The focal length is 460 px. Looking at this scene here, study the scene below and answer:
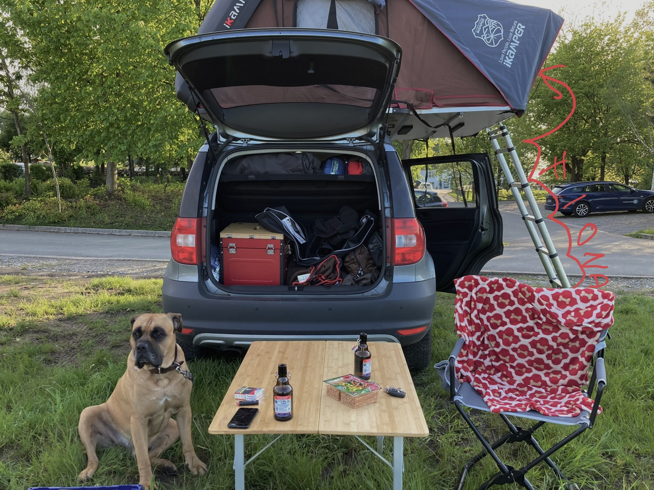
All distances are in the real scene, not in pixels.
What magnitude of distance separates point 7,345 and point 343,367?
3.22 metres

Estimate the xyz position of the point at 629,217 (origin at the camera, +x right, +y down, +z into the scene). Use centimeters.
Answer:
(1159, -107, 1774)

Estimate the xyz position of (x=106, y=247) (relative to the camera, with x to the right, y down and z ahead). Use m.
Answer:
(-4.90, 0.07, 10.36)

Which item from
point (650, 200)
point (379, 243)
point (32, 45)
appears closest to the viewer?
point (379, 243)

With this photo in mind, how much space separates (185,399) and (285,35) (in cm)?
197

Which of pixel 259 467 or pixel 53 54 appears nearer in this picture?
pixel 259 467

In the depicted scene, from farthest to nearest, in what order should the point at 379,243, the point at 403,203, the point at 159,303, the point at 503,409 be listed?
the point at 159,303, the point at 379,243, the point at 403,203, the point at 503,409

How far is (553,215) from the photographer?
61.5 ft

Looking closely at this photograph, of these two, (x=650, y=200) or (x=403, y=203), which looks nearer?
(x=403, y=203)

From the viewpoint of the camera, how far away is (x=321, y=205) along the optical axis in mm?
4352

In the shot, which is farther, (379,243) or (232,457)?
(379,243)

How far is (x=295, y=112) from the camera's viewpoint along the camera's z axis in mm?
3400

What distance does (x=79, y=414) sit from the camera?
279cm

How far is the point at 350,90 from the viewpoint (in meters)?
3.16

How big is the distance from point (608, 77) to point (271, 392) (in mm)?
26885

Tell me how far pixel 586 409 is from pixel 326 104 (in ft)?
8.10

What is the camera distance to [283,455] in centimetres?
236

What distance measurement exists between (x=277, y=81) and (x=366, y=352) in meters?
1.80

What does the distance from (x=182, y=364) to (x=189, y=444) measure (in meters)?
0.41

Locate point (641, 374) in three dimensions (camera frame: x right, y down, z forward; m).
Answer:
(2.28, 0.93, 3.35)

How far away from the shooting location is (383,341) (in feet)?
9.28

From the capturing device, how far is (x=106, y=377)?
10.4 ft

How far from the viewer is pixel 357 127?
3.35 meters
